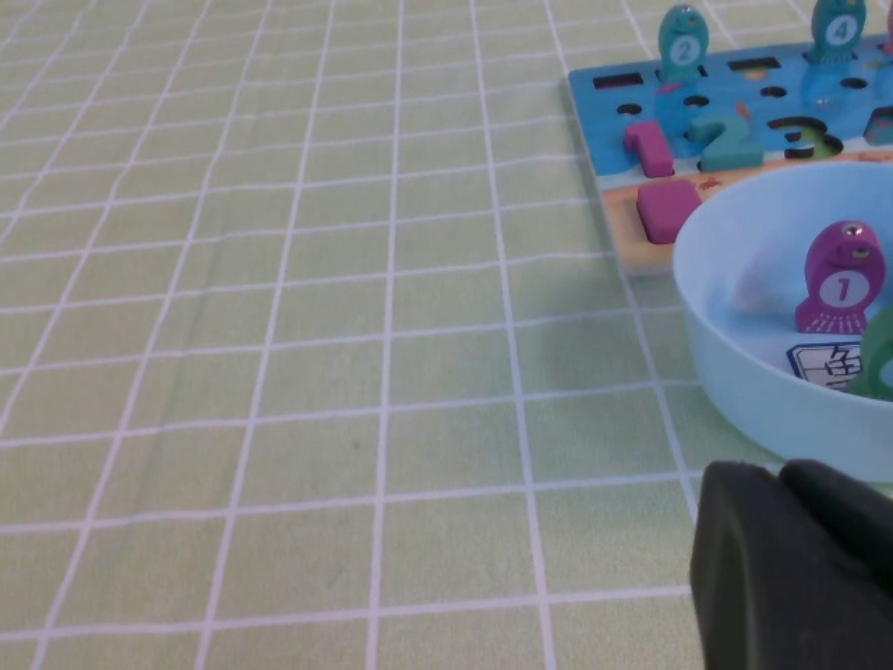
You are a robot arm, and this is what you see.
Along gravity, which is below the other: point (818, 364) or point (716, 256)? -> Of point (818, 364) and point (716, 256), point (818, 364) is lower.
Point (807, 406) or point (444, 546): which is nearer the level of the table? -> Of point (807, 406) and point (444, 546), point (444, 546) is lower.
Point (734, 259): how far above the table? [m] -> Relative to the table, the height of point (734, 259) is 0.021 metres.
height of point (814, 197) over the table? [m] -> Point (814, 197) is 0.037 metres above the table.
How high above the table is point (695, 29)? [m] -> Measured up from the table, point (695, 29) is at 0.031 metres.
